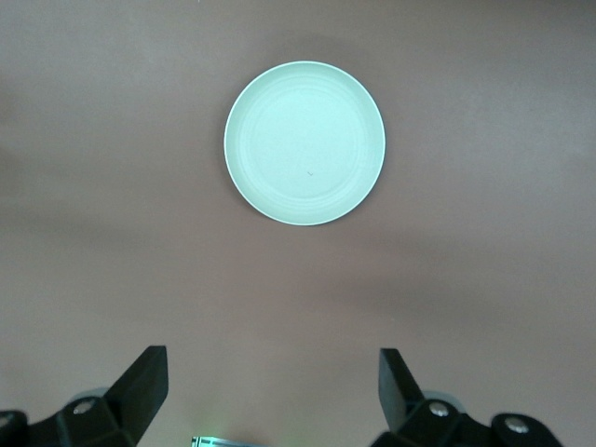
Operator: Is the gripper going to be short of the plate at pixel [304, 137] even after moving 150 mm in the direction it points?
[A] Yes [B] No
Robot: A
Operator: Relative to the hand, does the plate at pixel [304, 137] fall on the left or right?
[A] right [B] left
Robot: A
